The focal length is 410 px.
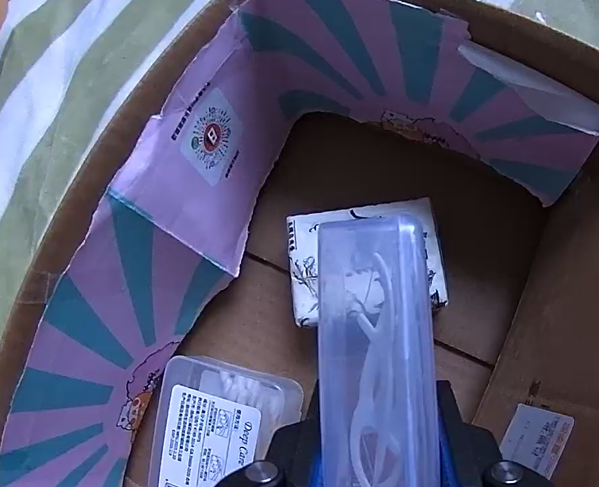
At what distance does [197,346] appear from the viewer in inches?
7.66

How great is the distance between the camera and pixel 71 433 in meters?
0.140

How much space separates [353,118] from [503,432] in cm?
15.8

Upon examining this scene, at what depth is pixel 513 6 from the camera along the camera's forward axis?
0.199 metres

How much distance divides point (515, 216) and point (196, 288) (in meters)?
0.146

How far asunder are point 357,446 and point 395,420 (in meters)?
0.010

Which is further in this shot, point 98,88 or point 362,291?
point 98,88

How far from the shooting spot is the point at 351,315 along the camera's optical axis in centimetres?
8.9

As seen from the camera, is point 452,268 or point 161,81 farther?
point 452,268

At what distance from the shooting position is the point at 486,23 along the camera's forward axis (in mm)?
109

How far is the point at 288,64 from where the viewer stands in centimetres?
17.5

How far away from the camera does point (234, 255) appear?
0.185m

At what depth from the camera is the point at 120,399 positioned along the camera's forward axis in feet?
0.536

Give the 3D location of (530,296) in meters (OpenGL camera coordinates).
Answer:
(0.091, -0.020, -0.144)

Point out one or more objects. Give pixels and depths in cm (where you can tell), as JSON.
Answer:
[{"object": "box", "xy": [581, 301], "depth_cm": 10.7}, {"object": "clear plastic case", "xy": [380, 368]}]

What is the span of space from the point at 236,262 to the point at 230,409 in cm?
6.6

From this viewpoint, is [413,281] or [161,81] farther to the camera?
[161,81]

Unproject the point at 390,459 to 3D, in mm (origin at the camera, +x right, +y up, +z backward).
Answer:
(18, -44, -75)
